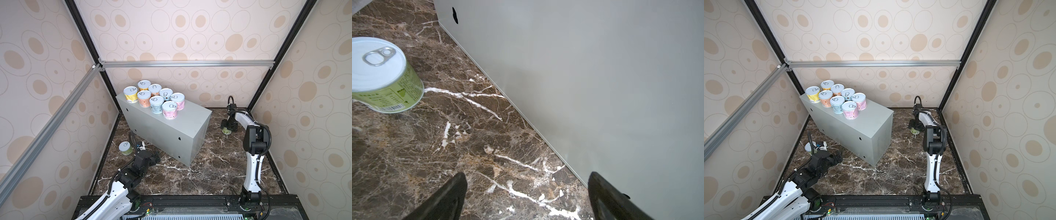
Seen from the hand camera, aiming at the green can at x=384, y=76 calls for a shift up.
Horizontally, the green can at x=384, y=76 is offset from the gripper to the left.
Along where the gripper points, the separation between its tips and the green can at x=384, y=76 is 94 mm.
